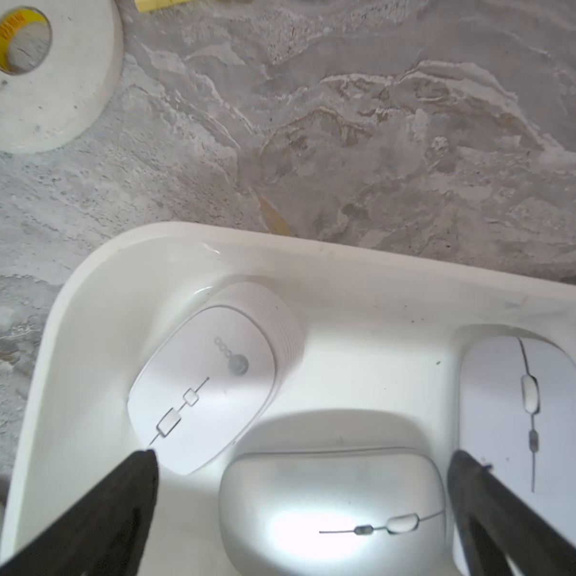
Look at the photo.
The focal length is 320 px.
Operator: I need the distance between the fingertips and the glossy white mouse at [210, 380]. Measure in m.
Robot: 0.073
